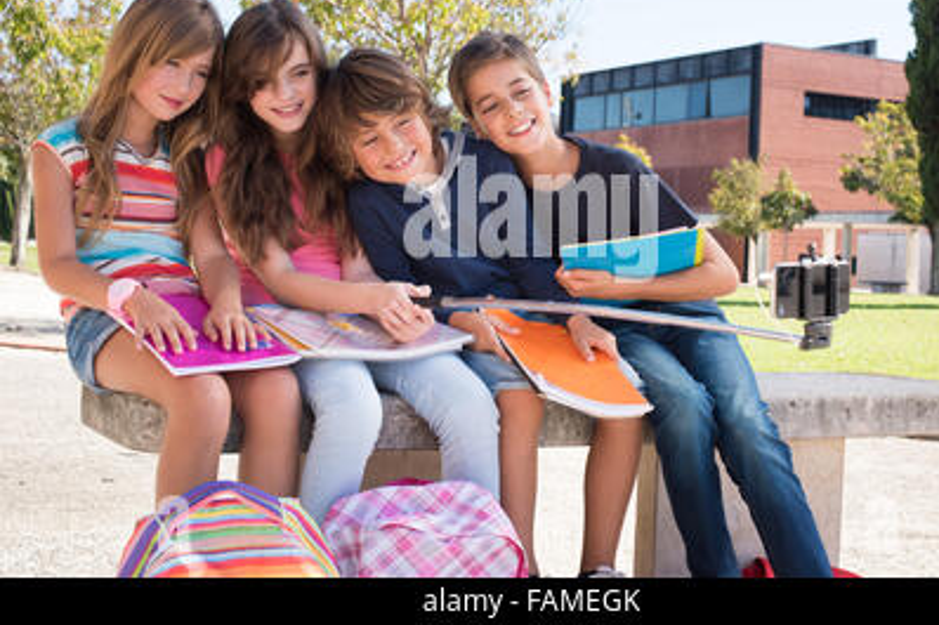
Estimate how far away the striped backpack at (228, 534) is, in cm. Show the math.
Edges: (117, 566), (337, 566)
True span ≈ 37.9 cm
Apparent span = 337 − 117 = 220 px
Focal length ≈ 1100 px
Distance from the camera = focal length × true span / apparent span = 1100 × 37.9 / 220 = 189.5 cm
